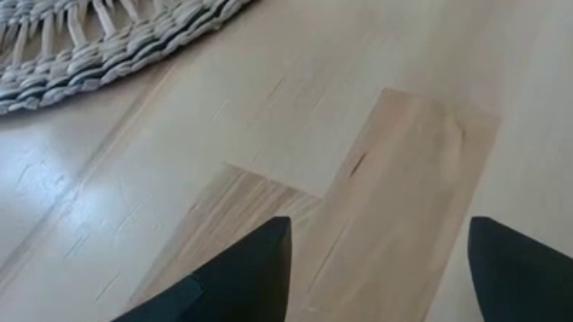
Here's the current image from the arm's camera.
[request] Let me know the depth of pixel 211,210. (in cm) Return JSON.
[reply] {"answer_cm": 15.3}
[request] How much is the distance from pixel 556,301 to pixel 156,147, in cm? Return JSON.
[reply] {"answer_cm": 14.2}
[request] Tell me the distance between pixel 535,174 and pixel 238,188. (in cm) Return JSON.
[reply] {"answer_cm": 9.2}
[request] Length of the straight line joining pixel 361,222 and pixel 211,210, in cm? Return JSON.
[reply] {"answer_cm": 4.9}
